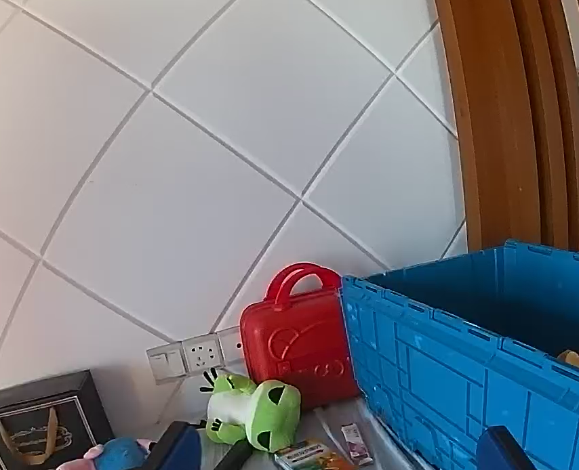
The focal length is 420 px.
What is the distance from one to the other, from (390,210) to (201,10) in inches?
26.61

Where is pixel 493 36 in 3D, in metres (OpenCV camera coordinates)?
(0.520, -0.564, 0.939)

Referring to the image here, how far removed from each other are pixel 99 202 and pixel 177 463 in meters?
0.826

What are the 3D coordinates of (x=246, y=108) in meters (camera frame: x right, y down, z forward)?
(-0.099, -0.286, 0.902)

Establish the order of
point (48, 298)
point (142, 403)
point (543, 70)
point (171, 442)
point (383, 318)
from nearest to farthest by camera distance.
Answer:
point (171, 442), point (383, 318), point (48, 298), point (142, 403), point (543, 70)

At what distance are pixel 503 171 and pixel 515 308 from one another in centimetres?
41.0

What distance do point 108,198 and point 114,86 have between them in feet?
0.801

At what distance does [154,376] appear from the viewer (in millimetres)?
863

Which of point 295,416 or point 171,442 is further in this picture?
point 295,416

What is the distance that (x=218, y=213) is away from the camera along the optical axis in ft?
2.949

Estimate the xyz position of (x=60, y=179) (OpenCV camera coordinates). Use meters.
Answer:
(-0.483, -0.138, 0.786)

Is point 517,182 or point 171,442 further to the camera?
point 517,182

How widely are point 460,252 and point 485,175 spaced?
245mm

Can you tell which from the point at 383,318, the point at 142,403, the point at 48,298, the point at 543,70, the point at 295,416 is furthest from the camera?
the point at 543,70

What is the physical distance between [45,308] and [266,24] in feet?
2.618

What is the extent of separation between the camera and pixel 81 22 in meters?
0.767

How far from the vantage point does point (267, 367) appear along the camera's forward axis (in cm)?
78.2

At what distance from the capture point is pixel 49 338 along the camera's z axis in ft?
2.596

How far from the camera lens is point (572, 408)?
0.249m

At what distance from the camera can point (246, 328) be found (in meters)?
0.811

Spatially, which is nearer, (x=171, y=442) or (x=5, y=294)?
(x=171, y=442)

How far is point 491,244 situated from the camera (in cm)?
100.2

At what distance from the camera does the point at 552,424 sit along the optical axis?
0.269 metres
